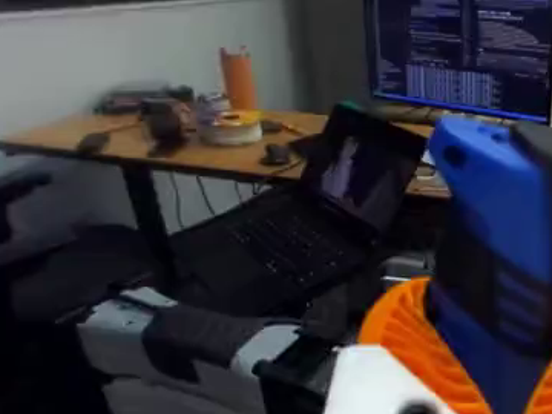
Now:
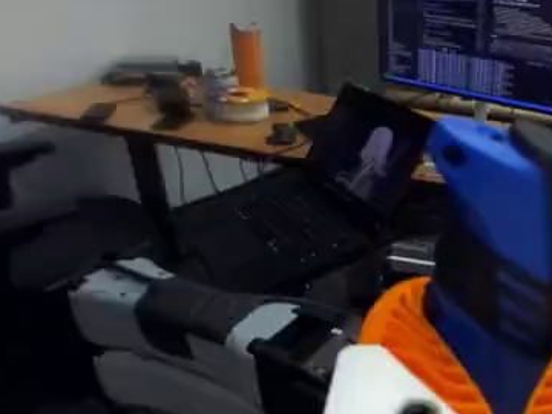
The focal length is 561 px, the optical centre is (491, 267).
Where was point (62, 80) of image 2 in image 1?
[55, 112]
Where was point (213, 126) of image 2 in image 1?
[207, 150]
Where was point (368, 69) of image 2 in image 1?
[358, 87]
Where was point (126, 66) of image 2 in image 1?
[118, 95]
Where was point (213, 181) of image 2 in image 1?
[210, 206]
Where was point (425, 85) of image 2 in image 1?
[415, 100]
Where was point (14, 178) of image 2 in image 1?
[12, 212]
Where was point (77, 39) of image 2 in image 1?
[69, 70]
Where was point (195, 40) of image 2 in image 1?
[184, 66]
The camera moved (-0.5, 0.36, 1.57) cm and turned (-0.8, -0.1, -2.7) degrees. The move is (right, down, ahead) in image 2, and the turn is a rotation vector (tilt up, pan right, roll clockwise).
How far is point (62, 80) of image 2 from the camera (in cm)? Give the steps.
In image 1: (55, 112)
Lens distortion: small
Corrected for the turn = (55, 112) rotated by (0.8, 0.1, 2.7) degrees = (63, 83)
Parallax in y = 83 - 80 = 3 px, too small to triangulate
Depth ~ 202.1 cm
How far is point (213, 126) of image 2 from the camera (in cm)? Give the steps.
In image 1: (207, 150)
Lens distortion: small
Corrected for the turn = (207, 150) rotated by (0.8, 0.1, 2.7) degrees = (213, 129)
Parallax in y = 129 - 126 = 3 px, too small to triangulate
Depth ~ 175.2 cm
